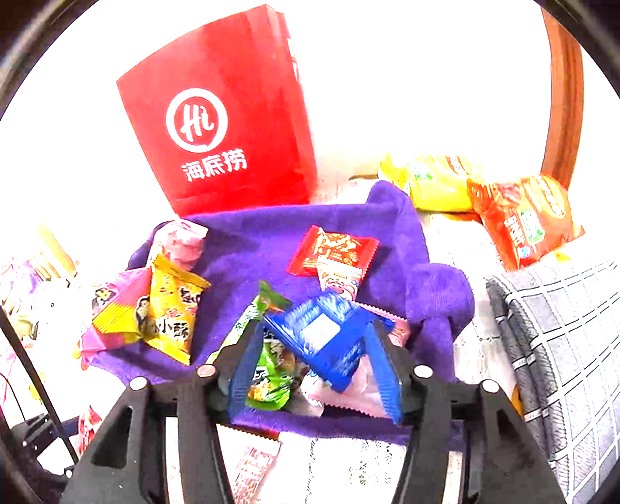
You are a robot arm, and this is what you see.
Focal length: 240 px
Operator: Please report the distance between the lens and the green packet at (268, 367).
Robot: 5.0 inches
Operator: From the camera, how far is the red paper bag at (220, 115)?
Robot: 8.4 inches
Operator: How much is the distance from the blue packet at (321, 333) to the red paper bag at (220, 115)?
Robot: 9.7 inches
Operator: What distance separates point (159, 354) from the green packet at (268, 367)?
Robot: 5.0 inches
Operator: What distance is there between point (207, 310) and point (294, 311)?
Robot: 5.2 inches
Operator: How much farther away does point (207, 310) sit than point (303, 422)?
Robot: 4.1 inches
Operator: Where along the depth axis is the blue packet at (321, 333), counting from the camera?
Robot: 4.3 inches
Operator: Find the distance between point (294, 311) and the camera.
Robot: 4.6 inches
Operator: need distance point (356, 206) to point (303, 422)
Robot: 7.9 inches
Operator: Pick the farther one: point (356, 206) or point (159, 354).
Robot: point (356, 206)
